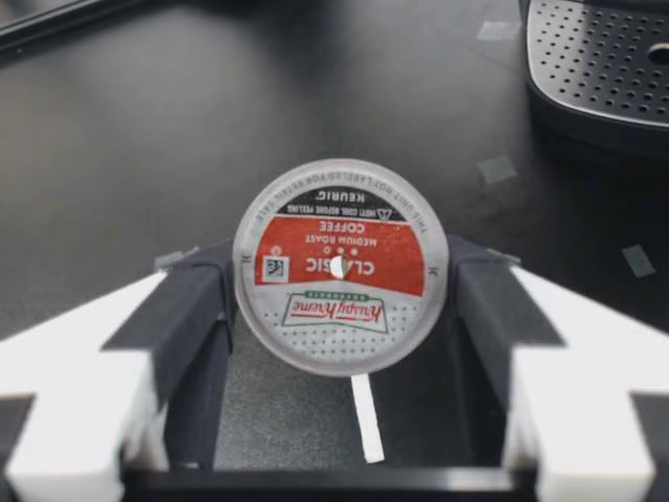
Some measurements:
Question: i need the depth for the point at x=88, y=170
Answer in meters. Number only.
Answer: 0.508

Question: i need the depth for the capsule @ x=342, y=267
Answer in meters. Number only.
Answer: 0.116

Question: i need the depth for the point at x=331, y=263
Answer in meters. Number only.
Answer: 0.117

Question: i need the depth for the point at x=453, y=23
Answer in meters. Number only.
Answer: 0.503

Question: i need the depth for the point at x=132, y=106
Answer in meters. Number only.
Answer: 0.547

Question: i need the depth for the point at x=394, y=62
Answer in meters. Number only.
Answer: 0.493

